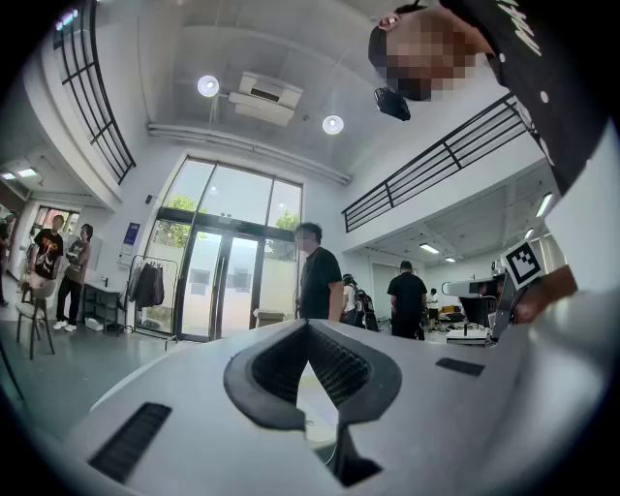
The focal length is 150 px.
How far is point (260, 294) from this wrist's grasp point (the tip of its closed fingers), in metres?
3.230

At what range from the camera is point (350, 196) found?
170.60 inches

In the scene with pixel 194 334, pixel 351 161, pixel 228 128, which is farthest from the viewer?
pixel 351 161

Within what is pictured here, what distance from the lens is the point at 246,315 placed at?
109.69 inches

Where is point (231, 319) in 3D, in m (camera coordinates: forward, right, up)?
(2.631, -1.562, -1.449)

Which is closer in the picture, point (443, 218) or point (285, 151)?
point (443, 218)

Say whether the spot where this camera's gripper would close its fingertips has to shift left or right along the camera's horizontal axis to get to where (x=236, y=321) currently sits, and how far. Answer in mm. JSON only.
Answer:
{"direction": "left", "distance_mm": 1463}

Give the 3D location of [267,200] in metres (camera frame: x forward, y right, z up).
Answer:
(3.750, -1.063, 1.302)

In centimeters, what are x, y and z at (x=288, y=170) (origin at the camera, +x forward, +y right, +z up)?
(394.7, -56.1, 225.7)

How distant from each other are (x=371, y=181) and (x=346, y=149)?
1.584 m

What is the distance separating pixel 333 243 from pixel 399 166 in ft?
8.418

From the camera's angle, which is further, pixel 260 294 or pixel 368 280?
pixel 368 280

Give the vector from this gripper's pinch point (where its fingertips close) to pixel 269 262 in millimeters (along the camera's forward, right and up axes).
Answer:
(3213, -881, -261)

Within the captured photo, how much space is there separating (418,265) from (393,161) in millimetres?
4059

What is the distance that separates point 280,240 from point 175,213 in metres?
2.555

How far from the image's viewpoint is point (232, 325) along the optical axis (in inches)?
102.29

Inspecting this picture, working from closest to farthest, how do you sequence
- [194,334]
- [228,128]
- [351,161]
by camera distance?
[194,334], [228,128], [351,161]

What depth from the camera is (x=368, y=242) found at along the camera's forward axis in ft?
10.953

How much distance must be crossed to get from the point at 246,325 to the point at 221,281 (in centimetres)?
106.9

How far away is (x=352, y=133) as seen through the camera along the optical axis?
3.602 meters

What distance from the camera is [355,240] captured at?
144.38 inches

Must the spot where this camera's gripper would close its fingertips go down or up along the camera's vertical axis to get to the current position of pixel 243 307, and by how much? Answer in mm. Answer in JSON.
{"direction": "down", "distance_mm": 1188}

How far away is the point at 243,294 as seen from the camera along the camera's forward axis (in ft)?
9.444

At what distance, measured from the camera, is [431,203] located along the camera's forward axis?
207.6 centimetres

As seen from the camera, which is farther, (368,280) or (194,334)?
(368,280)

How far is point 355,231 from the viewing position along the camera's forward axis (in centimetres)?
372.9

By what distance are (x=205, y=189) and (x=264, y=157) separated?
1.834m
